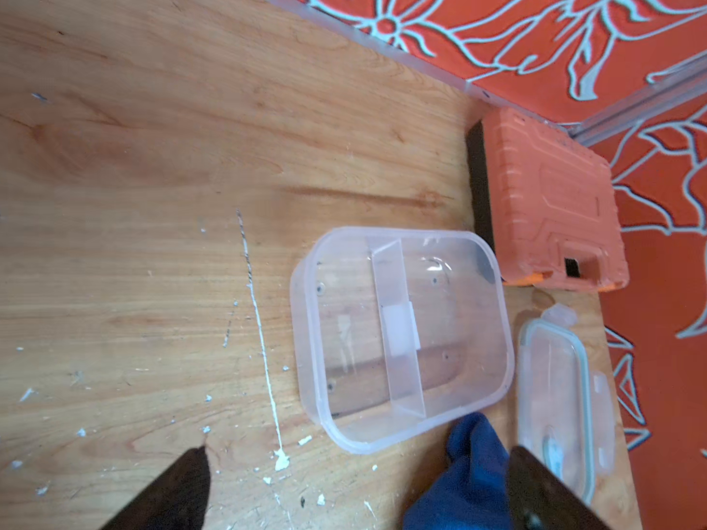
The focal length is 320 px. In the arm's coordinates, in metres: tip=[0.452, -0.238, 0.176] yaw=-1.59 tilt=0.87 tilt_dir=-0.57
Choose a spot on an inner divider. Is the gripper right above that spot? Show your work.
Inner divider: at (401, 335)
Spot straight below the gripper: (233, 407)
Error right in the image ≈ 0.148 m
Error up in the image ≈ 0.051 m
Image right, in the arm's axes = (cos(yaw), sin(yaw)) = (cos(-1.59), sin(-1.59)) = (-0.019, -1.000)
Image up, in the arm's axes = (-sin(yaw), cos(yaw)) = (1.000, -0.019)
Move = error right × image right + error up × image up = 0.148 × (-0.019, -1.000) + 0.051 × (1.000, -0.019) = (0.048, -0.149) m
Goal = tip + move = (0.452, -0.238) + (0.048, -0.149) = (0.500, -0.387) m
Length of the move = √(0.048² + (-0.149)²) = 0.157 m
Lined up (within 0.02 m)? 0.157 ≥ 0.02, so no
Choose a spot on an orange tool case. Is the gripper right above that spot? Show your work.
Orange tool case: at (545, 199)
Spot straight below the gripper: (233, 407)
Error right in the image ≈ 0.322 m
Error up in the image ≈ 0.202 m
Image right, in the arm's axes = (cos(yaw), sin(yaw)) = (cos(-1.59), sin(-1.59)) = (-0.019, -1.000)
Image up, in the arm's axes = (-sin(yaw), cos(yaw)) = (1.000, -0.019)
Move = error right × image right + error up × image up = 0.322 × (-0.019, -1.000) + 0.202 × (1.000, -0.019) = (0.196, -0.326) m
Goal = tip + move = (0.452, -0.238) + (0.196, -0.326) = (0.648, -0.564) m
Length of the move = √(0.196² + (-0.326)²) = 0.380 m
Lined up (within 0.02 m)? 0.380 ≥ 0.02, so no
